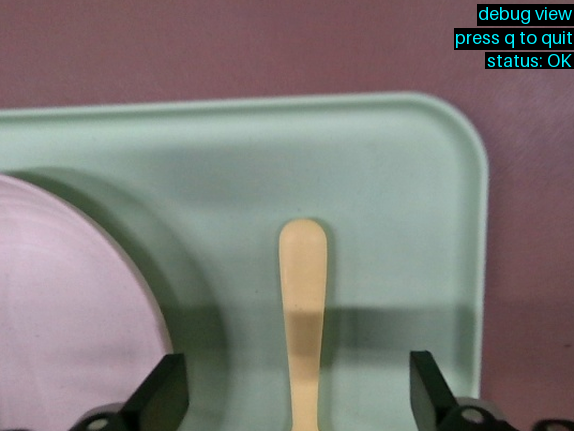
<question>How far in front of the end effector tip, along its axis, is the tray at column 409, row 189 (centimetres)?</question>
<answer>2.6</answer>
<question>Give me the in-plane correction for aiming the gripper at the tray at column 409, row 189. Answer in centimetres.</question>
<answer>right: 4.8; up: 6.7</answer>
